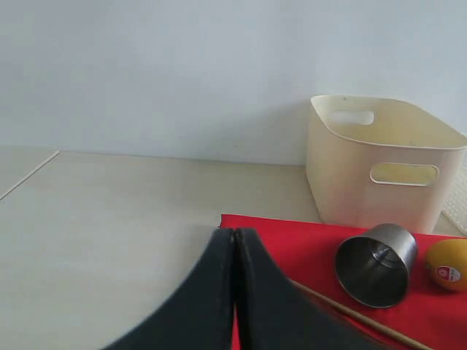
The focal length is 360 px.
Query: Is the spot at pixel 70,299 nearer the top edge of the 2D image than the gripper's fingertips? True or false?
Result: False.
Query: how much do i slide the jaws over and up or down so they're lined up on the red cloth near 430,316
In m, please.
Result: Shift 0.193 metres right and 0.197 metres down.
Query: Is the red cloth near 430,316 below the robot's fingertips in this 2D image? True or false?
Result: True.
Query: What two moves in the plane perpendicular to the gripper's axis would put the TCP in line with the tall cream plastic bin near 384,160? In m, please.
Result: Move the gripper 0.179 metres right and 0.081 metres down.
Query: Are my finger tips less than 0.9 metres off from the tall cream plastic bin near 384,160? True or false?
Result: True.
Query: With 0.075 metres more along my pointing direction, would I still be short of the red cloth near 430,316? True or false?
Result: True.
